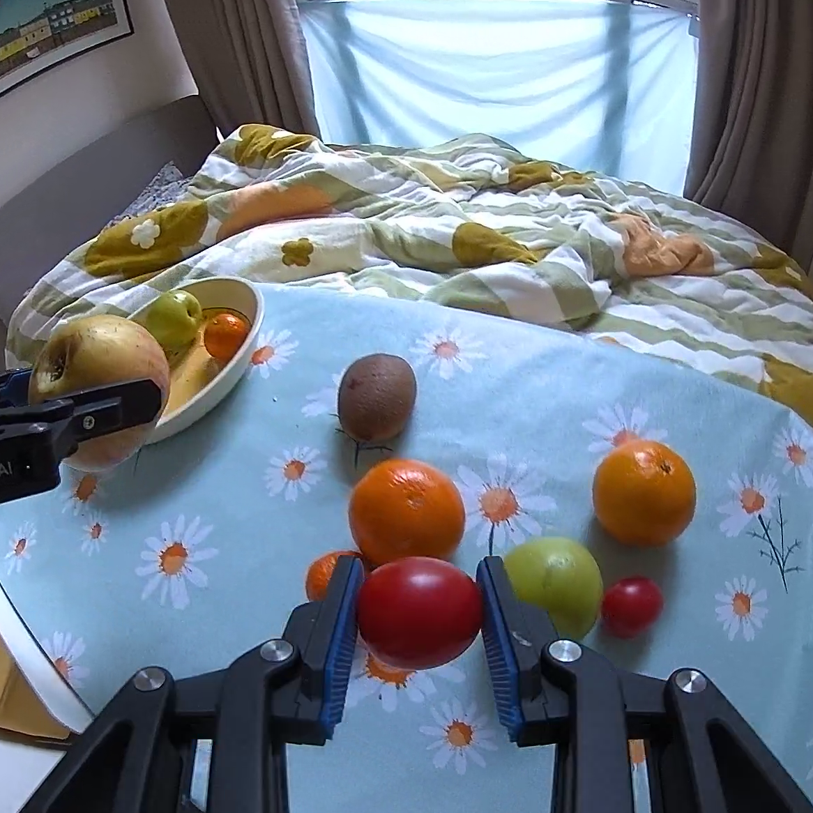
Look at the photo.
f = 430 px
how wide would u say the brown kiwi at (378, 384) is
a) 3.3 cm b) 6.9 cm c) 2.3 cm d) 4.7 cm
d)
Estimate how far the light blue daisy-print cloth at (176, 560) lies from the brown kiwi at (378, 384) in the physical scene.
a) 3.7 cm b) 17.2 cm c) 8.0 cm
b)
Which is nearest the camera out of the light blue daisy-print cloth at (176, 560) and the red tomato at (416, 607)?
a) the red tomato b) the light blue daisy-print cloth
a)
